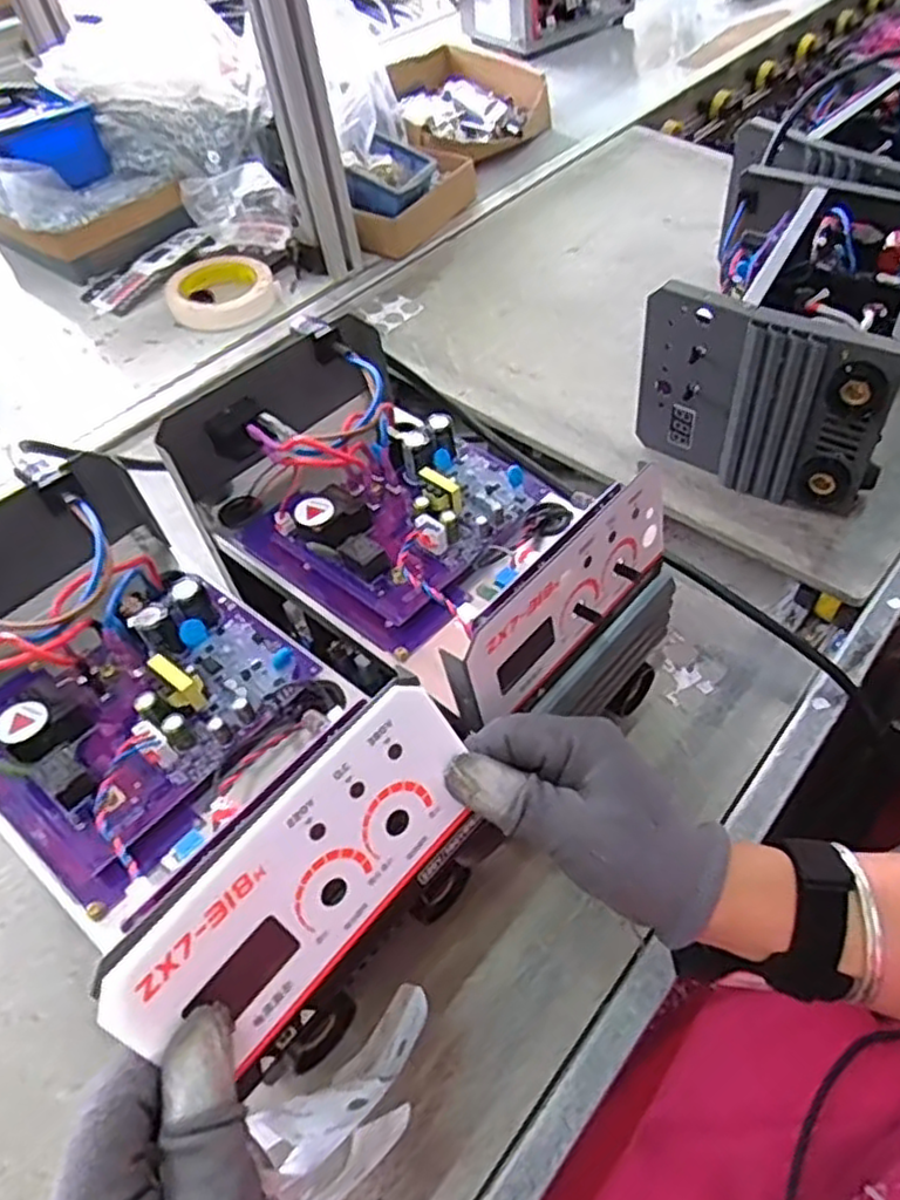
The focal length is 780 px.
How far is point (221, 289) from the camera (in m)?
0.79
